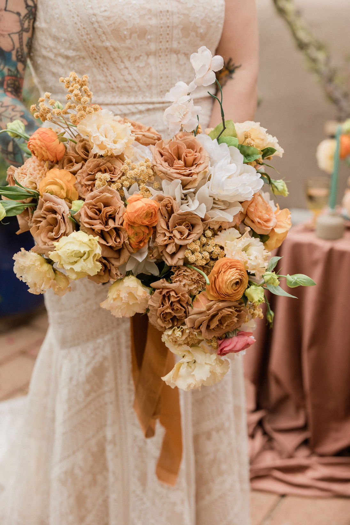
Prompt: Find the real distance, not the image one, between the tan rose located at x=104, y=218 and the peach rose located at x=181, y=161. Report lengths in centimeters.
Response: approximately 12.9 centimeters

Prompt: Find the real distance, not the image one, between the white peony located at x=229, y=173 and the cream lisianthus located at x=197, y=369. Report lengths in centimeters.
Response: approximately 26.9 centimeters

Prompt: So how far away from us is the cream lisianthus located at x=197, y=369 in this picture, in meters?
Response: approximately 0.838 meters

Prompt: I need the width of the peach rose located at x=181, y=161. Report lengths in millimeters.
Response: approximately 75 millimeters

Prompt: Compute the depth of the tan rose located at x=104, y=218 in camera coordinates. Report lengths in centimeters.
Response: approximately 81.6 centimeters

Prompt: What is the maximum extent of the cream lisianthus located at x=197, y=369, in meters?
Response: approximately 0.091 meters

